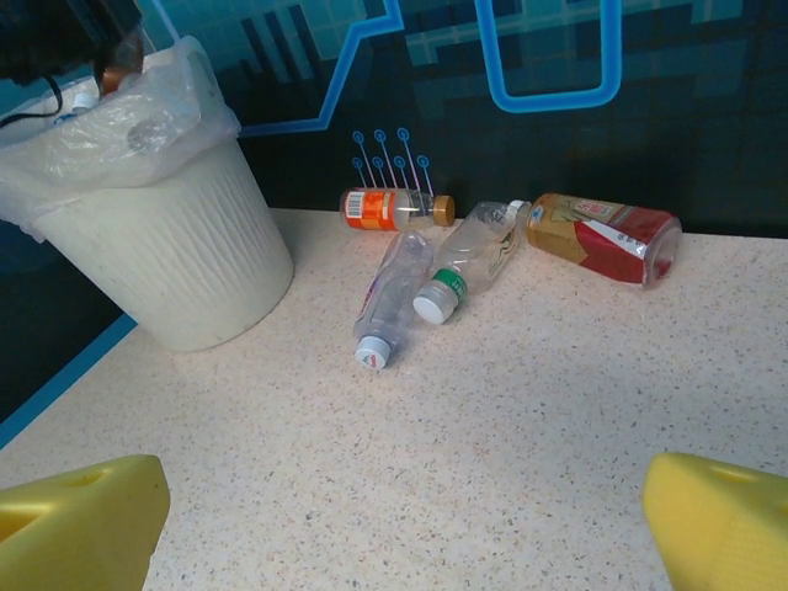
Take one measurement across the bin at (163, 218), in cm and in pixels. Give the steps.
Actual size ~ 29.9 cm
Edges: (90, 111), (209, 348)
Apparent size = sqrt((209 - 90)**2 + (348 - 111)**2) = 265 px
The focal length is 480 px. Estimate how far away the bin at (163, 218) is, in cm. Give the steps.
Depth = focal length * actual size / apparent size = 480 * 29.9 / 265 = 54.2 cm
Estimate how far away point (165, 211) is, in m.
0.494
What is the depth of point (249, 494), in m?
0.439
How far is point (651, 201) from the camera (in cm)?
51.8
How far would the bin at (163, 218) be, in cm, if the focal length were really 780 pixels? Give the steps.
Depth = focal length * actual size / apparent size = 780 * 29.9 / 265 = 88.0 cm
